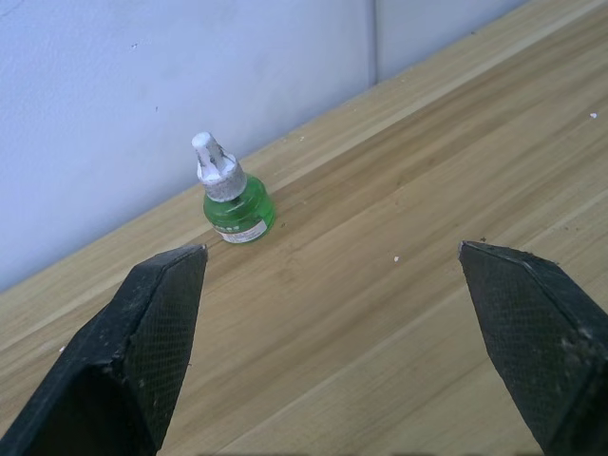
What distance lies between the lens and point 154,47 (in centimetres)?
26.4

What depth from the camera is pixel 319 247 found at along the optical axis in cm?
23.2

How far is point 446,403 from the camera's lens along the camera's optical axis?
0.549 ft

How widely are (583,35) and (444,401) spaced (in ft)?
1.03

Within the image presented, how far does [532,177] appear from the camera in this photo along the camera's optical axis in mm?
230

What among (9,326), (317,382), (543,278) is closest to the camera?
(543,278)

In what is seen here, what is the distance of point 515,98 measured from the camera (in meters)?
0.27

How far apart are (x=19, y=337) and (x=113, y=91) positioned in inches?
7.15

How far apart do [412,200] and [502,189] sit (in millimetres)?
54

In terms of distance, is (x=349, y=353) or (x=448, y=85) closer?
(x=349, y=353)

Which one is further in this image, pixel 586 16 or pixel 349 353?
pixel 586 16

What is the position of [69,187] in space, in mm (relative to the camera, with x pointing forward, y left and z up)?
(289, 184, 31)

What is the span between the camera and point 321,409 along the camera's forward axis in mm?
178

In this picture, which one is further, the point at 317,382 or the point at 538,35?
the point at 538,35

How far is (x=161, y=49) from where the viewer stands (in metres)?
0.27

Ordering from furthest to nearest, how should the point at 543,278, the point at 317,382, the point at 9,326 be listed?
the point at 9,326 → the point at 317,382 → the point at 543,278

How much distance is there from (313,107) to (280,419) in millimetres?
267

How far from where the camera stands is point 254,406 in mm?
186

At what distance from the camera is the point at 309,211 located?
0.25 metres

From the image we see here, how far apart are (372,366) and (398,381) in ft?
0.04

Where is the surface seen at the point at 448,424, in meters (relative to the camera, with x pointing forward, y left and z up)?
(0.163, -0.063, -0.086)

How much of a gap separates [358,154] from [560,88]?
154mm

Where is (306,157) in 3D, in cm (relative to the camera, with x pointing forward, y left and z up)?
(29.6, -0.1, 5.6)
